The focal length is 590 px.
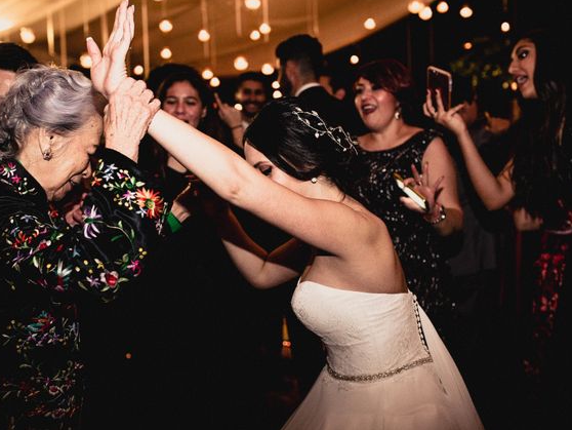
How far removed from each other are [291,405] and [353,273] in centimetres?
202

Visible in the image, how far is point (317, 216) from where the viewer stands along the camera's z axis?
1.49 metres

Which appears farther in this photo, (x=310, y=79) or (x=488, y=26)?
(x=488, y=26)

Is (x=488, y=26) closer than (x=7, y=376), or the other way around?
(x=7, y=376)

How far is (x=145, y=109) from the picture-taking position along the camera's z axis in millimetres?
1259

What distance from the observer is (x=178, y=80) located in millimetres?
2786

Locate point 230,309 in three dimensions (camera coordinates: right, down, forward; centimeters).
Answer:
(-24, 41, 255)

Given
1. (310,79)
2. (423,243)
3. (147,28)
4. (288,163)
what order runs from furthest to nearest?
1. (147,28)
2. (310,79)
3. (423,243)
4. (288,163)

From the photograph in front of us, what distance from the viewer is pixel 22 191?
139 cm

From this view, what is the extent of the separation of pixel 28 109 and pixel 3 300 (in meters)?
0.46

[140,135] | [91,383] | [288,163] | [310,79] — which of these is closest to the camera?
[140,135]

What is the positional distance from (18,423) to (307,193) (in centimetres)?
100

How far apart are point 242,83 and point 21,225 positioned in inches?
131

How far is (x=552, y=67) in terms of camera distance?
289cm

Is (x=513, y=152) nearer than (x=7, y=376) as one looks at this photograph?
No

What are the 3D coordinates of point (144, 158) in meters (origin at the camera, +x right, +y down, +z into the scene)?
(-0.64, -0.25, 2.66)

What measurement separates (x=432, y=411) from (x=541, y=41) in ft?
6.85

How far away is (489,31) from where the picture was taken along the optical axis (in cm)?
758

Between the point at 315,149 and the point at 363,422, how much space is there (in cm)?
79

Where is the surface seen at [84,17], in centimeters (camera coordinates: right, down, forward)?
(-198, -194, 583)

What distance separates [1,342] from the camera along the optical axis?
1.39 metres

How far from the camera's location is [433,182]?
9.36ft

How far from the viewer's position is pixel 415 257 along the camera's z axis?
2.82m
